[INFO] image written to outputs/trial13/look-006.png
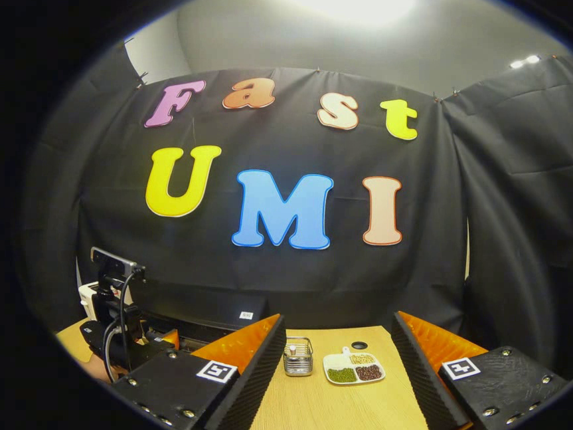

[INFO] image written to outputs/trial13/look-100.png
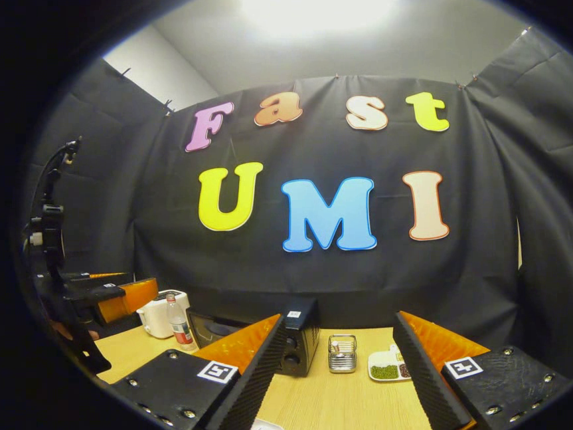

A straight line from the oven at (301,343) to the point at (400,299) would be 43.2 cm long.
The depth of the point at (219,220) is 87.2 cm.
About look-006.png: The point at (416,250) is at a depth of 70.6 cm.
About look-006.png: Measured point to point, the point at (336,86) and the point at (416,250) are 92.7 cm apart.
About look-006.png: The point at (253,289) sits 69.6 cm from the camera.
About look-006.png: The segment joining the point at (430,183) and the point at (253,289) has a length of 85.2 cm.
